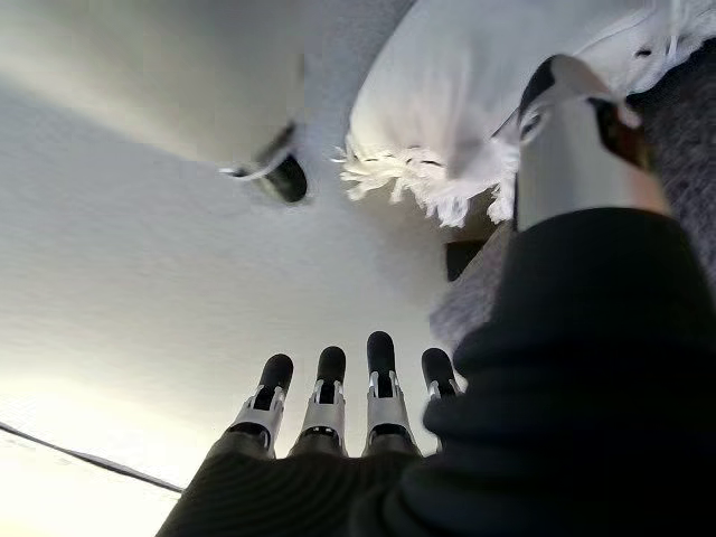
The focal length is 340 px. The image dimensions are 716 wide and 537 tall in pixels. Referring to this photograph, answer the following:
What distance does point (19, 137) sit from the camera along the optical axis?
1.619 feet

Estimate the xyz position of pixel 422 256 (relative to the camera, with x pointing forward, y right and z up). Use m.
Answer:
(0.620, 0.121, 0.031)

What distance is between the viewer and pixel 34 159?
1.651ft

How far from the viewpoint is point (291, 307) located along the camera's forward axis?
623 millimetres

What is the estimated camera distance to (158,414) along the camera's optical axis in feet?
2.123

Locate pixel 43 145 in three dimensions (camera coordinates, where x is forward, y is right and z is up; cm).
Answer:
(50.0, -45.4, 18.7)

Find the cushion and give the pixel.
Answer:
(492,90)

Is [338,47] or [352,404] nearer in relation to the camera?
[338,47]

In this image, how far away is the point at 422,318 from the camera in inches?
25.94

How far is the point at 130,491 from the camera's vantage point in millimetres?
683

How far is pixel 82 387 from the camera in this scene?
61.3 centimetres

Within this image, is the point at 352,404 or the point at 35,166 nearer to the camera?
the point at 35,166

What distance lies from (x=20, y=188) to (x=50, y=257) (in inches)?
4.29

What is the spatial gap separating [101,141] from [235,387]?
1.506 feet

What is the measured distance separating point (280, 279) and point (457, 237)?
321mm

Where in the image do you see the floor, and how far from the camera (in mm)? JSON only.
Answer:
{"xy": [133, 257], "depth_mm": 559}

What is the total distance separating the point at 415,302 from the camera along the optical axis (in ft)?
2.124

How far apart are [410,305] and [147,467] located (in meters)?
0.604
